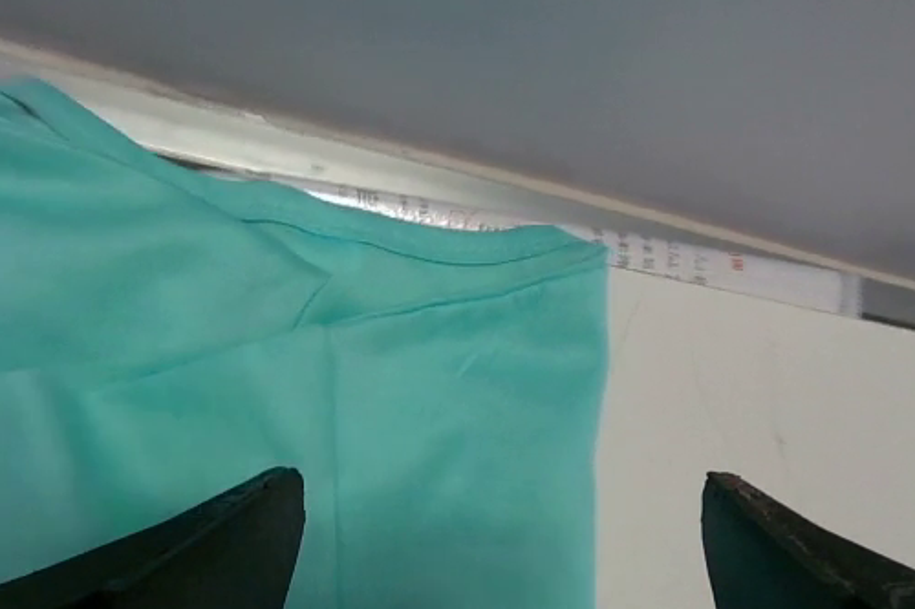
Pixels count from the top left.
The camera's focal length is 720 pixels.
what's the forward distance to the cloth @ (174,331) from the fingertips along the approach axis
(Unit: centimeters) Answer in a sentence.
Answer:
Along the gripper's pointing direction, the cloth @ (174,331) lies ahead of the fingertips by 7.6 centimeters.
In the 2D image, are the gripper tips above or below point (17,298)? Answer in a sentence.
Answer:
The gripper tips appear below point (17,298) in the 2D image.
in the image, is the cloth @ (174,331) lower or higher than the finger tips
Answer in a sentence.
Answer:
In the image, the cloth @ (174,331) appears higher than the finger tips.
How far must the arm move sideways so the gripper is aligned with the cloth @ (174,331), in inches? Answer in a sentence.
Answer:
The arm's lateral step to align the jaws with the cloth @ (174,331) is 4.1 inches to the left.
